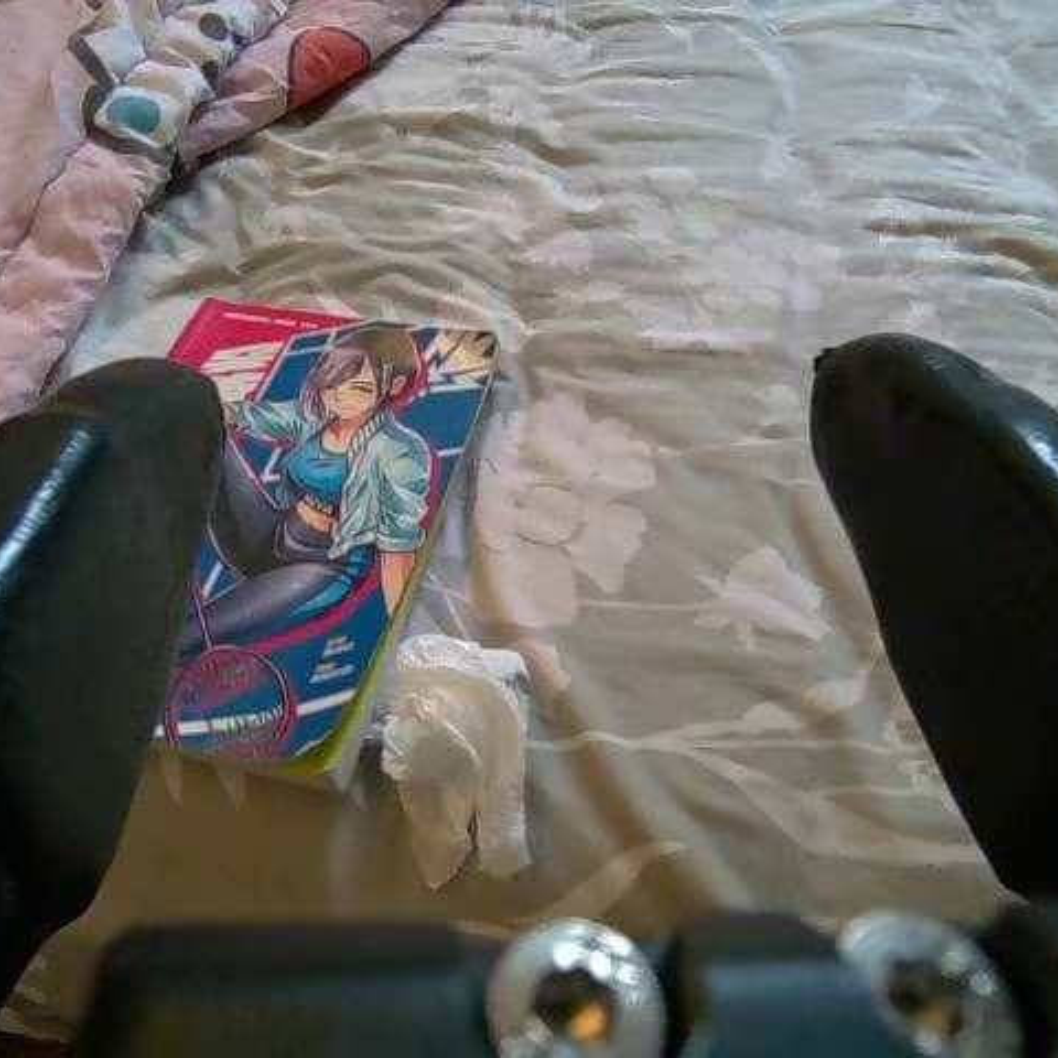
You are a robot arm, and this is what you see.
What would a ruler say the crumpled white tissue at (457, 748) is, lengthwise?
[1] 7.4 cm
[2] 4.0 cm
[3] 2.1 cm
[1]

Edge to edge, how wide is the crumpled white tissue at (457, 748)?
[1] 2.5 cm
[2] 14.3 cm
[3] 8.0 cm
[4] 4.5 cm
[4]

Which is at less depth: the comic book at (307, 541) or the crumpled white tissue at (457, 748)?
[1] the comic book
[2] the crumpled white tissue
[2]

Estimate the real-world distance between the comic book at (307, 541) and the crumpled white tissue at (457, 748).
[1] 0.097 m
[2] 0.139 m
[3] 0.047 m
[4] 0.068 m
[1]

